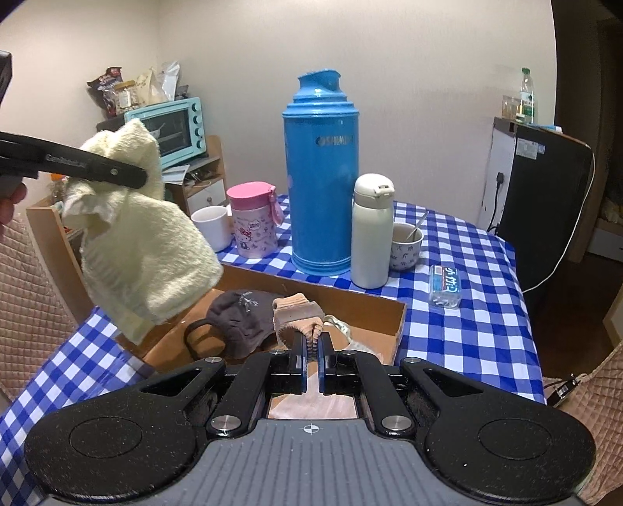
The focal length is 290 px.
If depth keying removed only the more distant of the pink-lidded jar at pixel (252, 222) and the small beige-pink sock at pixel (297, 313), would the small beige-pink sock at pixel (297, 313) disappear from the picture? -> no
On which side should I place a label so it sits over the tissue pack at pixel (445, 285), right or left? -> right
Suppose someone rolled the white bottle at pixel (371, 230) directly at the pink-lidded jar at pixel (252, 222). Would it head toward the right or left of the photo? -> left
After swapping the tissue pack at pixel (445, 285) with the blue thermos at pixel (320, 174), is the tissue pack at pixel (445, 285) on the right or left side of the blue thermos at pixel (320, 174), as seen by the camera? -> left
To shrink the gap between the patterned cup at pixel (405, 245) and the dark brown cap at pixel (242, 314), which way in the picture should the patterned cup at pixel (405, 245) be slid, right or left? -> left
